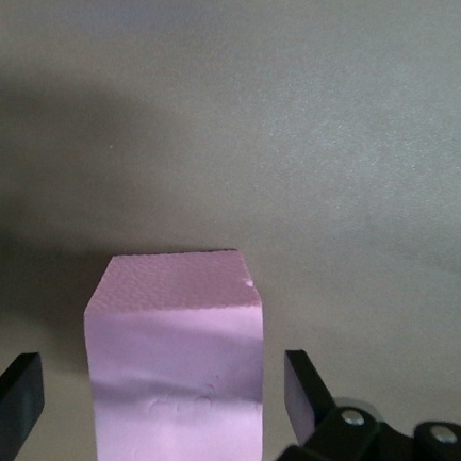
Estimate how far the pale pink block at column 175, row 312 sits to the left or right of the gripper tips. right by 0.5 centimeters
